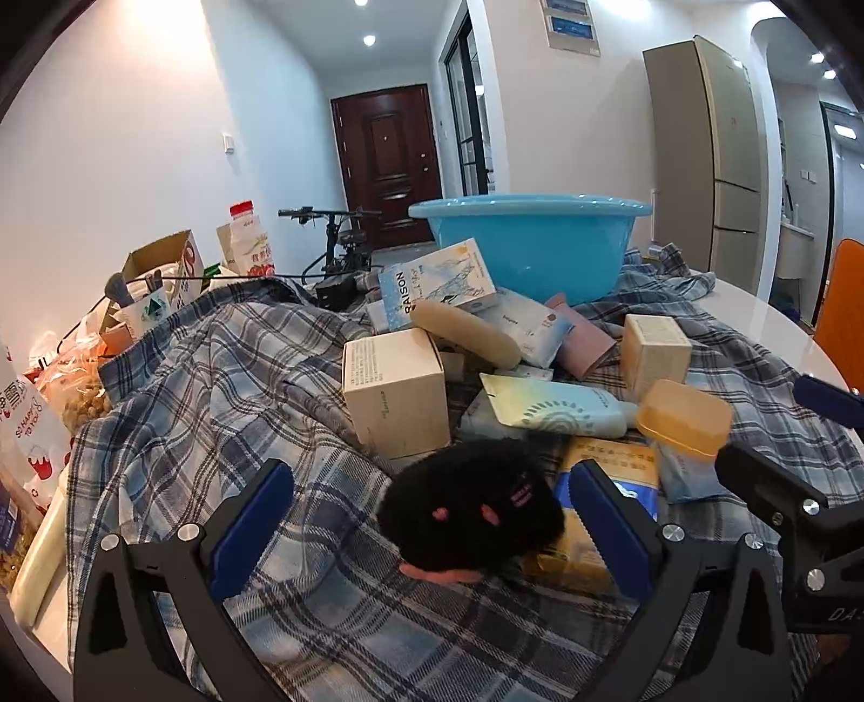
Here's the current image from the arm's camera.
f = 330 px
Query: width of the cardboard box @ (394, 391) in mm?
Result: roughly 54 mm
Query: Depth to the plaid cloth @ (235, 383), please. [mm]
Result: 239 mm from the camera.
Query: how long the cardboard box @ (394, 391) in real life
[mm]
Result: It measures roughly 78 mm.
